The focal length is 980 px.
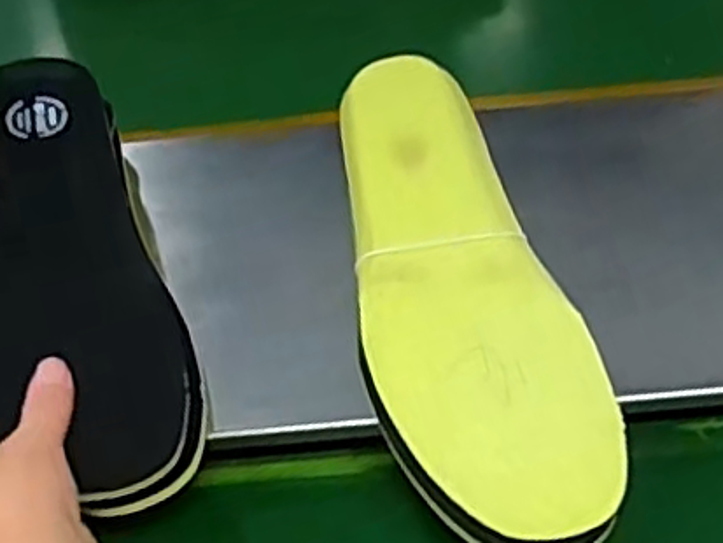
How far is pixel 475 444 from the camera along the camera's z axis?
0.447 metres

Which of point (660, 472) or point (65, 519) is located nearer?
point (65, 519)

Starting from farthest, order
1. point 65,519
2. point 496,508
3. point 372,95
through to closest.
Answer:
1. point 372,95
2. point 496,508
3. point 65,519

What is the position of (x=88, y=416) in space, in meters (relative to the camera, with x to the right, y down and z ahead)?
(-0.125, 0.066, 0.450)

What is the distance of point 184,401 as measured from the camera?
0.467m

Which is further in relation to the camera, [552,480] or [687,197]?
[687,197]

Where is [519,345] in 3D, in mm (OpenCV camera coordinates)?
(76, 36, 476)

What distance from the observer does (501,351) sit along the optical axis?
476 millimetres

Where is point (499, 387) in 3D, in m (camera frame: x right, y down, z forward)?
(0.065, 0.055, 0.464)

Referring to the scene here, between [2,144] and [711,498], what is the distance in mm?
424

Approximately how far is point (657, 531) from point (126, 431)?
0.794 feet

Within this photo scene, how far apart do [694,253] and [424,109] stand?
183 millimetres

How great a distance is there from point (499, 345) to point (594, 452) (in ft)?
0.224

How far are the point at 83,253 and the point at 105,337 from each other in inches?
2.20

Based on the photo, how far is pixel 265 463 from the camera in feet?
1.615

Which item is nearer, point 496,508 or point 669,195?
point 496,508

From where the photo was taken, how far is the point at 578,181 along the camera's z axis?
0.620m

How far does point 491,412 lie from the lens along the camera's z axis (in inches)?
18.02

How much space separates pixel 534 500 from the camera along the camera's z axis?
0.433 meters

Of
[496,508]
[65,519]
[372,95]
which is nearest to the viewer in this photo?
[65,519]

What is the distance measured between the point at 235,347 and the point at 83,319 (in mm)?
384

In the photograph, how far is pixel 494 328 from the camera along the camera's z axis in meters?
0.484

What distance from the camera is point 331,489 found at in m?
0.480
